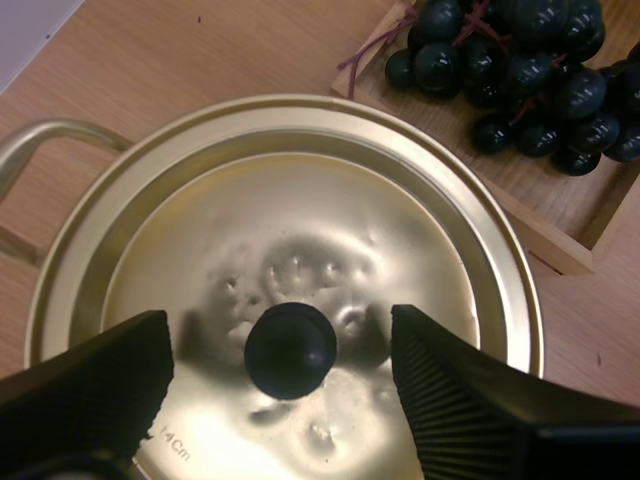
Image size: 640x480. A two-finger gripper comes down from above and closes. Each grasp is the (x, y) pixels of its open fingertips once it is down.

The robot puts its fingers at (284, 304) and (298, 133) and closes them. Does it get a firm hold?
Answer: No

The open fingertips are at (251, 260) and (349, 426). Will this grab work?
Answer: Yes

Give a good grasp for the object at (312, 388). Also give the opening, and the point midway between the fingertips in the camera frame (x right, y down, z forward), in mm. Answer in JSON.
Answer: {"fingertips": [[218, 260], [348, 450]], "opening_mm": 72, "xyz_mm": [-14, 36, 122]}

